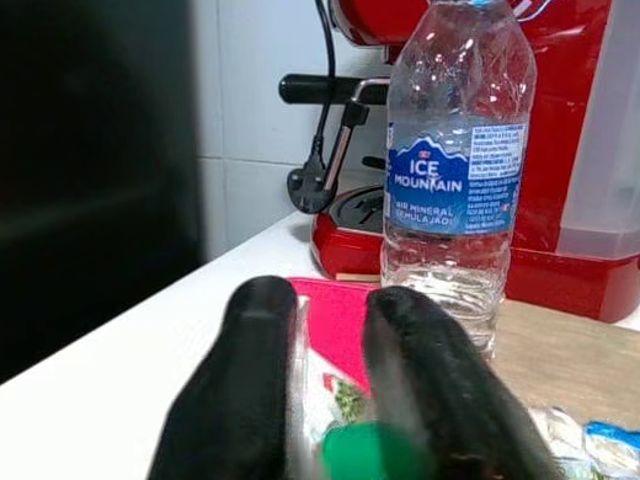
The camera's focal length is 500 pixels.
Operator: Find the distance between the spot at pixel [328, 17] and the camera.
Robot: Roughly 16.8 inches
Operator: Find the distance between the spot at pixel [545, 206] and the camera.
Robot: Roughly 13.0 inches
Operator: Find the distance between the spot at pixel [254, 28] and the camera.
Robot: Roughly 23.8 inches
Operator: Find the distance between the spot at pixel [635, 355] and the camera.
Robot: Roughly 12.2 inches
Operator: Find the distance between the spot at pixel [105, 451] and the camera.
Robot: Roughly 8.6 inches
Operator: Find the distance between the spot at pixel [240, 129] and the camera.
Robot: Roughly 25.4 inches
